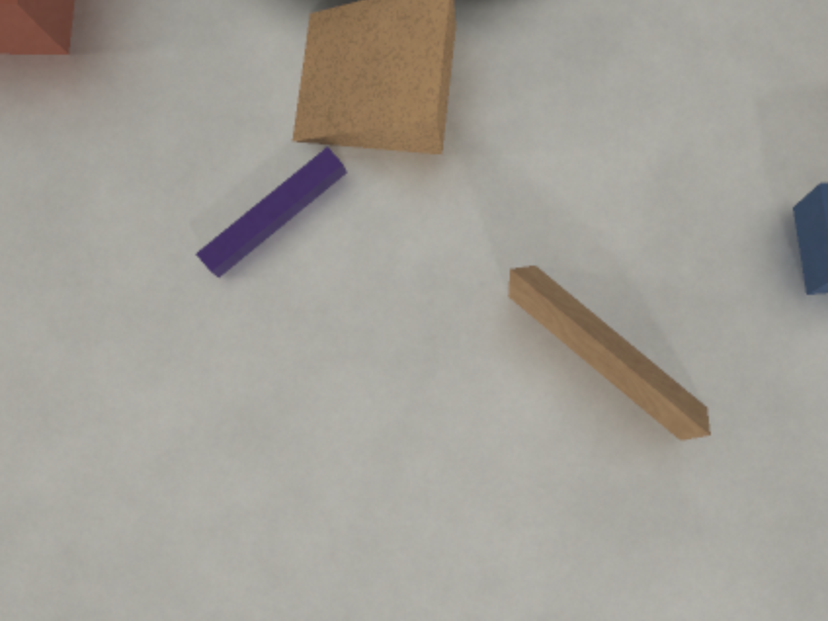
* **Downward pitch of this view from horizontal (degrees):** 79
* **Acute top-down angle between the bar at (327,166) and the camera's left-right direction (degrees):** 41
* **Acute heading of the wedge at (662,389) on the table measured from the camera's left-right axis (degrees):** 41
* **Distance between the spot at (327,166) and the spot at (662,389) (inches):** 6
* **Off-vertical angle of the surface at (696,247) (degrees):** 90
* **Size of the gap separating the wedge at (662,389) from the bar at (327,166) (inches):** 3
